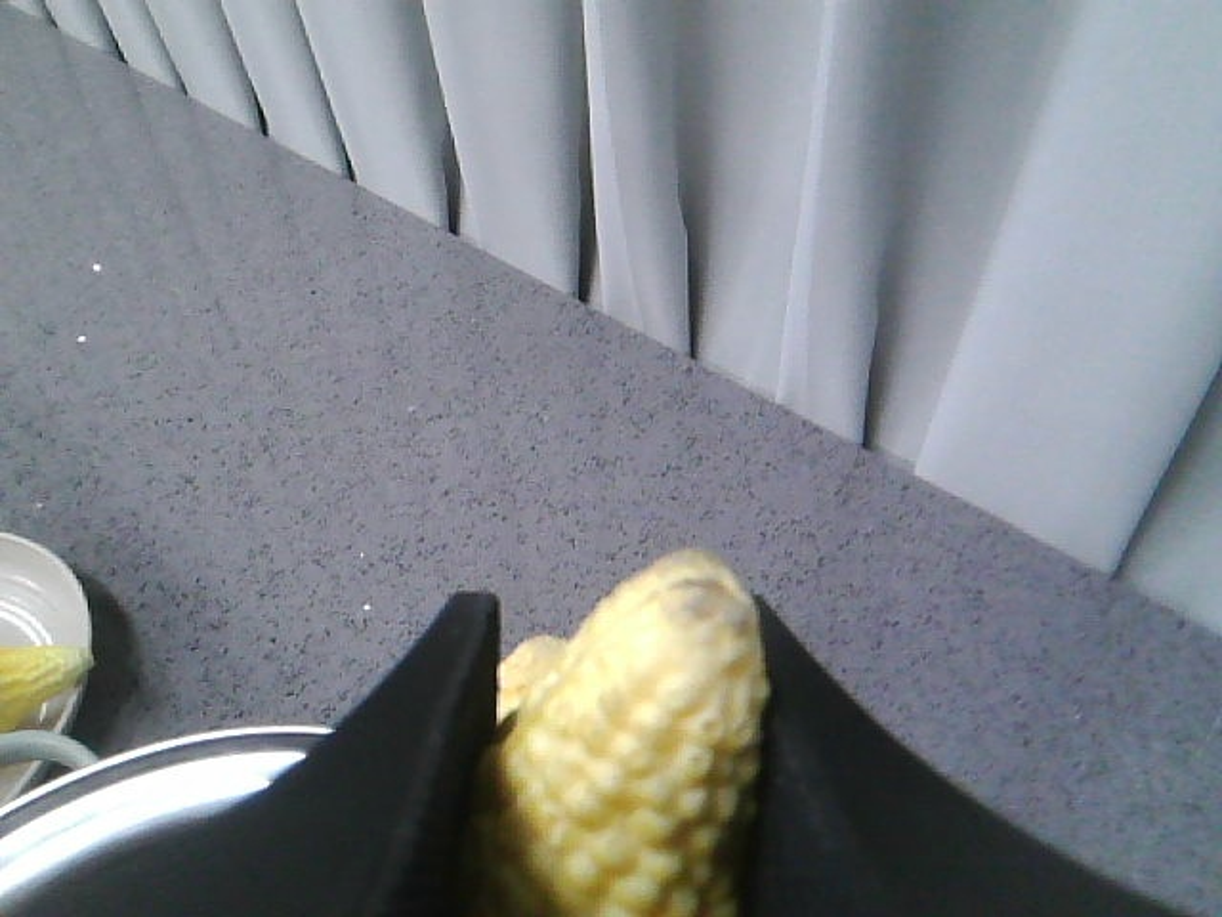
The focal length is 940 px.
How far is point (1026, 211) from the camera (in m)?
0.367
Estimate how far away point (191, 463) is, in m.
0.532
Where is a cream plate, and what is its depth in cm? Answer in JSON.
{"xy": [44, 610], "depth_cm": 44.1}
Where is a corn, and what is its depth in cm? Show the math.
Pixel: (617, 772)
Opposite edges: (501, 724), (757, 753)
Size in pixels = sqrt((757 - 501)**2 + (753 - 724)**2) = 258 px
Physical size ~ 2.3 cm
Depth = focal length * physical size / size in pixels = 940 * 2.3 / 258 = 8.4 cm
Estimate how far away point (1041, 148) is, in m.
0.350
